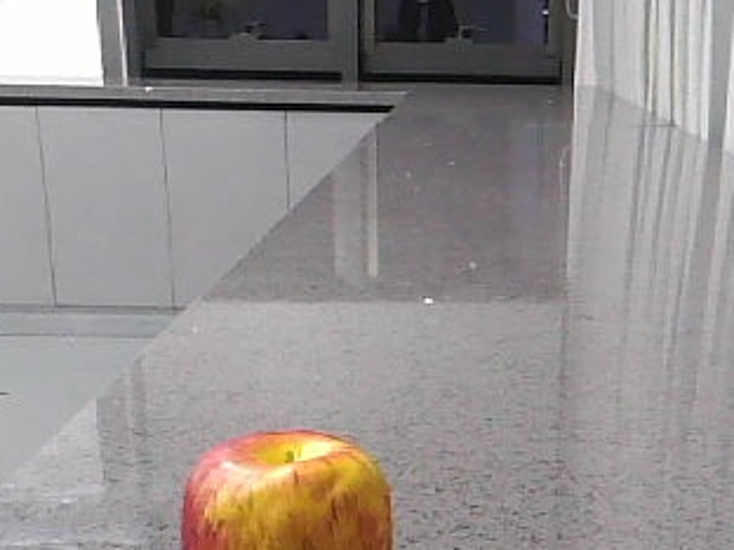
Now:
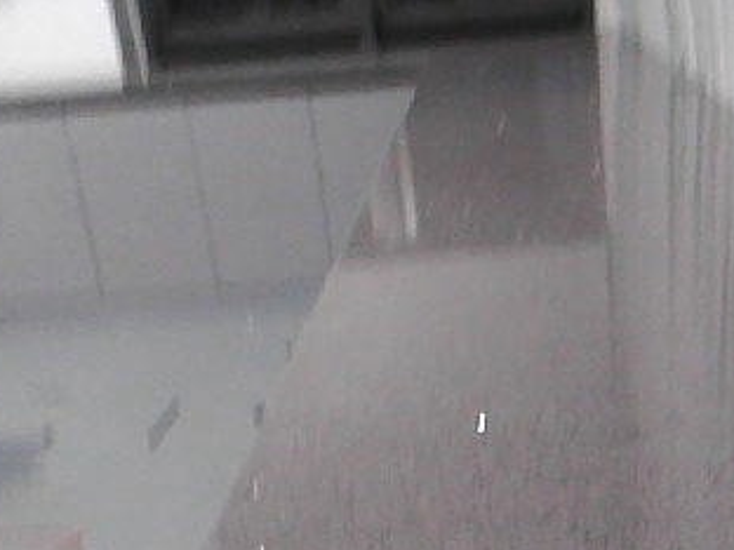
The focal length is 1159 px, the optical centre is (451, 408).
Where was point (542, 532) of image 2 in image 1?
[481, 365]
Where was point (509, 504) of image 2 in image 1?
[451, 346]
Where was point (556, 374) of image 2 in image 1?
[508, 276]
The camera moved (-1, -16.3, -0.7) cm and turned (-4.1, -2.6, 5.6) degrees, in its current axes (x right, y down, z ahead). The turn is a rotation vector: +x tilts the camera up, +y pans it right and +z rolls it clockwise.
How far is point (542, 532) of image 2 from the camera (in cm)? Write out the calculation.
Same point in image 1: (481, 365)
Lens distortion: small
Corrected for the turn = (481, 365) rotated by (4.1, 2.6, -5.6) degrees = (526, 276)
Disparity in y = 276 - 532 = -256 px
Pixels from centre = 276 - 408 = -132 px
Depth = (focal length * move down - pixels from centre * move ahead) / disparity = (1159 * (-16.3) - (-132) * (-0.7)) / (-256) = (-18891.7 - 92.4) / (-256) = -18984.1 / (-256) = 74.2 cm
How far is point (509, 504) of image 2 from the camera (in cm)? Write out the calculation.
Same point in image 1: (451, 346)
Lens distortion: small
Corrected for the turn = (451, 346) rotated by (4.1, 2.6, -5.6) degrees = (494, 260)
Disparity in y = 260 - 504 = -244 px
Pixels from centre = 260 - 408 = -148 px
Depth = (focal length * move down - pixels from centre * move ahead) / disparity = (1159 * (-16.3) - (-148) * (-0.7)) / (-244) = (-18891.7 - 103.6) / (-244) = -18995.3 / (-244) = 77.8 cm
